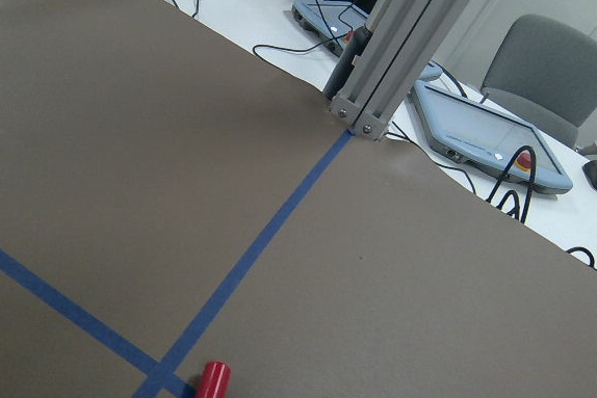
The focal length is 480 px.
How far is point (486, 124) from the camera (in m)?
0.931
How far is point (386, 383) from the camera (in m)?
0.323
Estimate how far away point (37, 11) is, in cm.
47.4
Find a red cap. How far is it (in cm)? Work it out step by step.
Location: (212, 391)
Edge pixels: (200, 385), (225, 392)
Size in the image = √((225 − 200)² + (392 − 385)²) = 26 px
Actual size ≈ 1.4 cm
Depth = focal length × actual size ÷ size in the image = 480 × 1.4 ÷ 26 = 25.8 cm
